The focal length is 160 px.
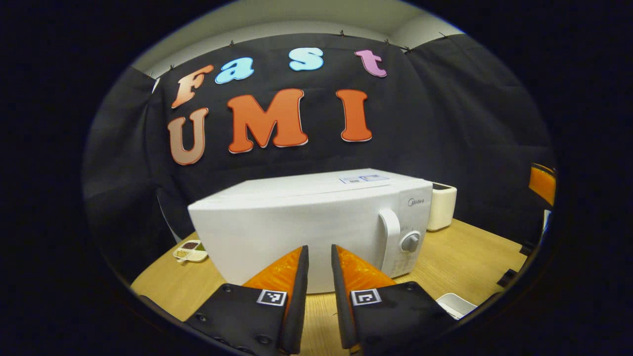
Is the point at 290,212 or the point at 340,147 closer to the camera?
the point at 290,212

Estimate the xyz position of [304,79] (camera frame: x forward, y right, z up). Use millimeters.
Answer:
(647, -58, 578)

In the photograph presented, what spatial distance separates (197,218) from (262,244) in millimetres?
122

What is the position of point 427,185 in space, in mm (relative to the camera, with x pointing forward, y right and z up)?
(212, 181, -9)

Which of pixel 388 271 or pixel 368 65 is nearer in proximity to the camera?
pixel 388 271

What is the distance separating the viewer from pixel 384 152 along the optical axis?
0.669 meters

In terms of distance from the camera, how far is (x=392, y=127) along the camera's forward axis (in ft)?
2.188

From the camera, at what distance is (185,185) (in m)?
0.660

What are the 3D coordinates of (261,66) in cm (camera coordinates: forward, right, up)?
(60.7, -29.5, 70.0)

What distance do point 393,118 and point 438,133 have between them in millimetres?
286

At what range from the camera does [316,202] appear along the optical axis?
0.186 metres

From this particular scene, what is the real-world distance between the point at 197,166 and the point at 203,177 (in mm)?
78

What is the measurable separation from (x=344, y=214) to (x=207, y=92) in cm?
94.1

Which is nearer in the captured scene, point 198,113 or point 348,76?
point 198,113

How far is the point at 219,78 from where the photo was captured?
58.0 cm

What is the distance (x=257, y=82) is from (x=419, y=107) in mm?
871

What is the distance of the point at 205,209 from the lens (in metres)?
0.191

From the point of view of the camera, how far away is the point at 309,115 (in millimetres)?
680

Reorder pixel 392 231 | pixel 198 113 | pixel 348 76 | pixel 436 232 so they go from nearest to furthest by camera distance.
pixel 392 231, pixel 436 232, pixel 198 113, pixel 348 76

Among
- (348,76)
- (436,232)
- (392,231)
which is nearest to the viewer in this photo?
(392,231)

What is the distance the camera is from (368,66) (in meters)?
0.675

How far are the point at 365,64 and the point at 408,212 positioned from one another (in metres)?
0.979

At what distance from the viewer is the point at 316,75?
649mm
